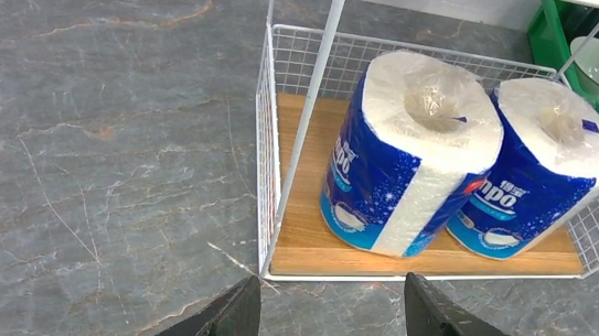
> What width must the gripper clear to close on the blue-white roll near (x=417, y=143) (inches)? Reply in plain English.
The estimated width of the blue-white roll near (x=417, y=143) is 3.8 inches.
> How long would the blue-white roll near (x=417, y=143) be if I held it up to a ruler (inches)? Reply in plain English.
The longest measurement of the blue-white roll near (x=417, y=143) is around 5.7 inches.
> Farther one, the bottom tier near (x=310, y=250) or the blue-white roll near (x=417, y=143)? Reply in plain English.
Between the bottom tier near (x=310, y=250) and the blue-white roll near (x=417, y=143), the greater distance from the camera belongs to the bottom tier.
